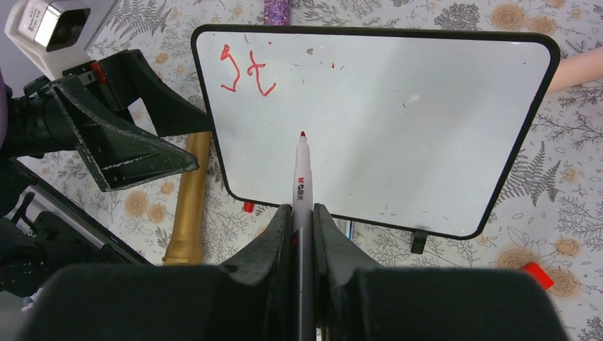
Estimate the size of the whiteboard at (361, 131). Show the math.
Real size: about 29.5 cm
Opposite edges: (214, 126), (524, 137)
Apparent size = sqrt((524 - 214)^2 + (137 - 126)^2) = 310 px
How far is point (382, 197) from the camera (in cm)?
33.2
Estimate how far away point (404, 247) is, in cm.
36.5
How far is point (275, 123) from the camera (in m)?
0.315
